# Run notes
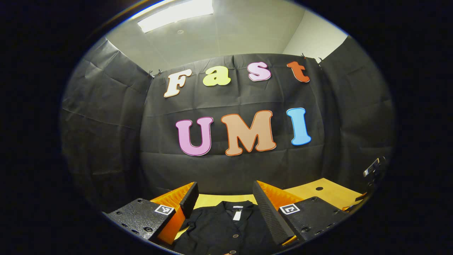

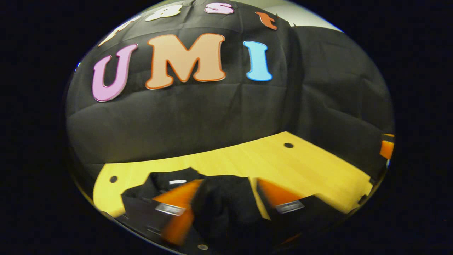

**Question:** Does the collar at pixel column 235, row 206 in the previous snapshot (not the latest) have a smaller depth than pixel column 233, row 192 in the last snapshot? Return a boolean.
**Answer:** False

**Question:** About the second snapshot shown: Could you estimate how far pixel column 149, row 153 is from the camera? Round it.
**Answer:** 42 centimeters.

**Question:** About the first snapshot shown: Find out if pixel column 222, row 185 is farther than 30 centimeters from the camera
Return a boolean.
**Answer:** True

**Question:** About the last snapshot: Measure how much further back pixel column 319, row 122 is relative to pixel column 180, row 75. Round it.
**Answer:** 14 centimeters.

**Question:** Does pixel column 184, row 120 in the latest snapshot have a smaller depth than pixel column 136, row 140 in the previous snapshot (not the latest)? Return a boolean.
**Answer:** True

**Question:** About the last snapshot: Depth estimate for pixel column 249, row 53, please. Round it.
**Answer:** 40 centimeters.

